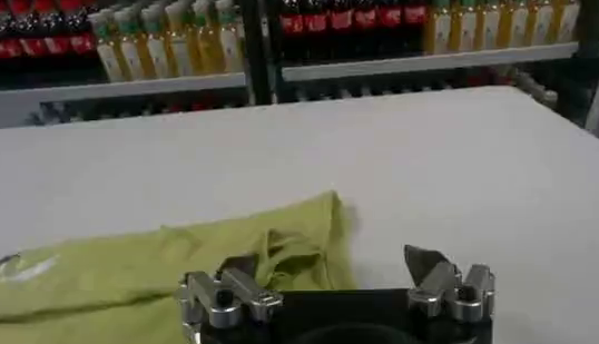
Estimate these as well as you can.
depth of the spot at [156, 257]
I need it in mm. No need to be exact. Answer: Approximately 335 millimeters
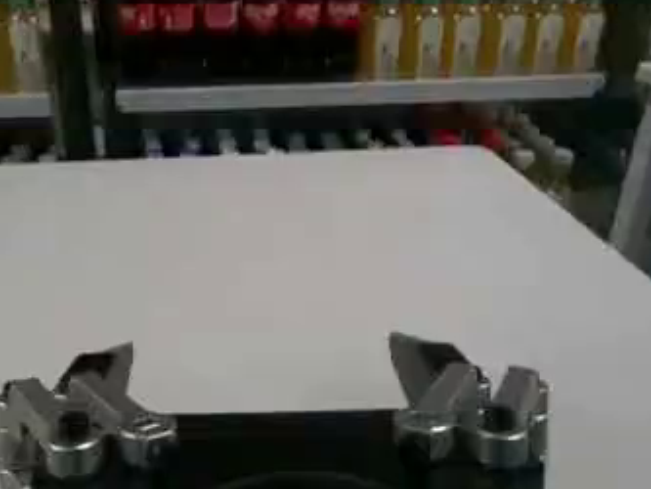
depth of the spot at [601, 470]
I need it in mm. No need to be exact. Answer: Approximately 330 millimeters
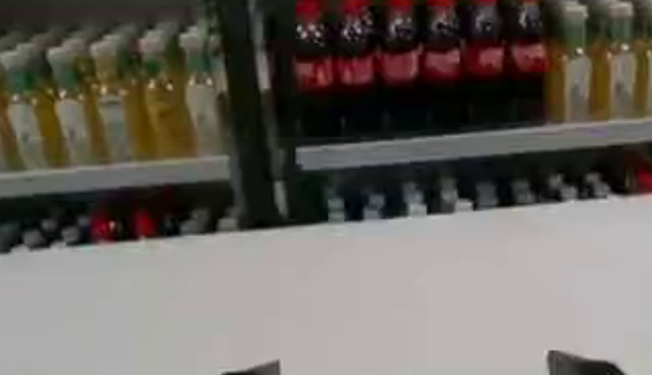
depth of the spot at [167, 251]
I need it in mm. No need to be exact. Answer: Approximately 651 millimeters
